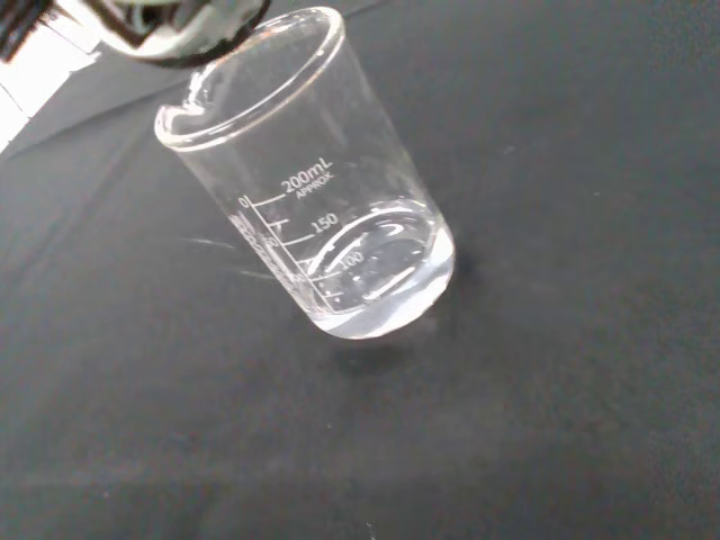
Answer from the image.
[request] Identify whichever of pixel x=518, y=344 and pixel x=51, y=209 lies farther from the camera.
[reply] I'd go with pixel x=51, y=209.
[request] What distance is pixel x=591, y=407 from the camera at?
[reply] That's 19.0 centimeters.
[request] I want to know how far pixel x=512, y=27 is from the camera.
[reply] Pixel x=512, y=27 sits about 36.3 centimeters away.
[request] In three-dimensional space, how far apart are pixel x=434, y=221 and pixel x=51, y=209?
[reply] Somewhere around 35.6 centimeters.
